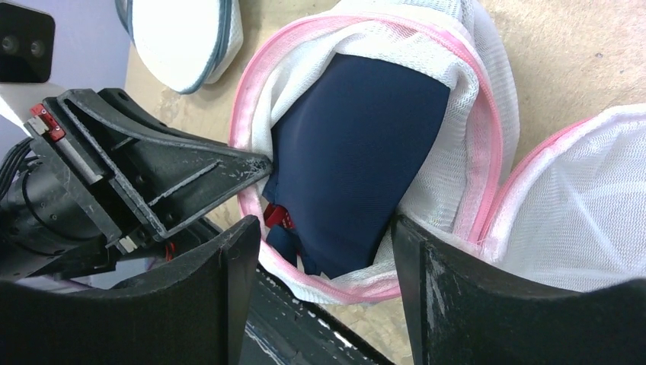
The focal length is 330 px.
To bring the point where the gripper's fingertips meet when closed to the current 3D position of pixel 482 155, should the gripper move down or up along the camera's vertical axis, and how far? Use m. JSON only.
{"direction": "up", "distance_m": 0.029}

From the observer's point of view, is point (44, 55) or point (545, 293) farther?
point (44, 55)

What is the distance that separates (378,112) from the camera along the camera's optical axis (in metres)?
0.136

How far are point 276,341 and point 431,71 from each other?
28.2cm

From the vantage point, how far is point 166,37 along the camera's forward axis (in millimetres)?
379

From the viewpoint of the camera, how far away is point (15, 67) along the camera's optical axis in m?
0.185

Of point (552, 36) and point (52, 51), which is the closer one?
point (552, 36)

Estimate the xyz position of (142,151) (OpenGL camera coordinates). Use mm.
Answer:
(-112, 22, -197)

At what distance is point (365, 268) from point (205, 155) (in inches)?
4.39

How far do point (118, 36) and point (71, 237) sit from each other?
50.6cm

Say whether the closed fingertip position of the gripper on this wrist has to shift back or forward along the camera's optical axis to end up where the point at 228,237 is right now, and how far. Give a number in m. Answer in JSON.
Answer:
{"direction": "back", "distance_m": 0.036}

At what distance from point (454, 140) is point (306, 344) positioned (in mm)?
232

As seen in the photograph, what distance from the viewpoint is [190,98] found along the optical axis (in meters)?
0.424

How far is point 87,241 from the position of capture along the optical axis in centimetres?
22.0

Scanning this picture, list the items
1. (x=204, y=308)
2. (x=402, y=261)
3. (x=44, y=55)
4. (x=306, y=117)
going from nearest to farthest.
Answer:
(x=204, y=308)
(x=402, y=261)
(x=306, y=117)
(x=44, y=55)

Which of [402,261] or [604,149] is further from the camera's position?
[604,149]

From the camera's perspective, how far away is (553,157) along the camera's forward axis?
161 millimetres

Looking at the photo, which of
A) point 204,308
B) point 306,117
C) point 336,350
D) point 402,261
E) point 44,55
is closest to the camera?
point 204,308

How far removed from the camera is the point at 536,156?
0.165 m

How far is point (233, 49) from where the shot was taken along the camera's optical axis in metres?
0.335

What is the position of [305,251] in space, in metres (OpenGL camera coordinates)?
(-0.011, -0.031, -0.162)

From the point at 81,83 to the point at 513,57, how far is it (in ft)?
2.136

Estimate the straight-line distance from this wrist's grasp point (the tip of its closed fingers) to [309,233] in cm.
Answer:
1.2

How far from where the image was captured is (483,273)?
0.267ft

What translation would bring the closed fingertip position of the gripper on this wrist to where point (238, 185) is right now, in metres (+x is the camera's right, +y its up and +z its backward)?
(-0.051, 0.017, -0.042)

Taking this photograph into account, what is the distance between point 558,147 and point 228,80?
0.321 meters

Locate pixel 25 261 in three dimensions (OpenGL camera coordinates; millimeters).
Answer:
(-197, -48, -212)
